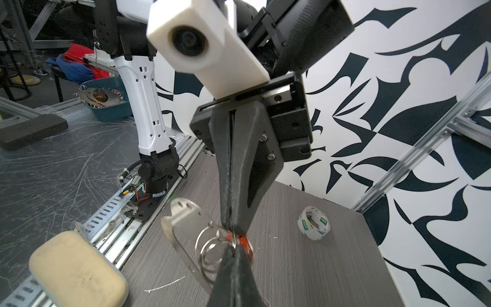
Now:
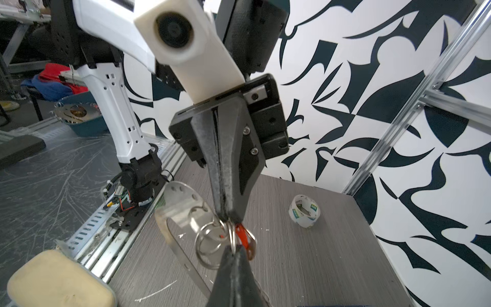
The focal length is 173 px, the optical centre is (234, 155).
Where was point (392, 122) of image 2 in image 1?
[414, 145]
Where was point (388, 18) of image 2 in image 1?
[426, 38]
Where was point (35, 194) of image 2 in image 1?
[56, 173]
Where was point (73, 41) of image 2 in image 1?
[114, 32]
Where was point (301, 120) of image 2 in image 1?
[320, 130]
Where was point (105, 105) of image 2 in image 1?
[134, 97]
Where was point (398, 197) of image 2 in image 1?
[412, 222]
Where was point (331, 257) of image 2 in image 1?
[337, 274]
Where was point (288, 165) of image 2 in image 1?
[299, 174]
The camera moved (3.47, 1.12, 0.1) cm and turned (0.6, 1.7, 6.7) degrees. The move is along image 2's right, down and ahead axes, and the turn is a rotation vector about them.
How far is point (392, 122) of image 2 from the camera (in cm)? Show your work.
Match in image 1: (414, 145)
Lens distortion: small
Without the rotation = (414, 145) rotated by (-0.6, -1.7, -6.7) degrees = (401, 127)
Disparity in x = 401 − 392 = 9 px, too small to triangulate
Depth by eye ≈ 61.1 cm
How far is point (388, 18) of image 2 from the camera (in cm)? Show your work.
Match in image 1: (426, 38)
Lens distortion: small, but non-square pixels can throw off triangulation
Depth by eye ≈ 47.6 cm
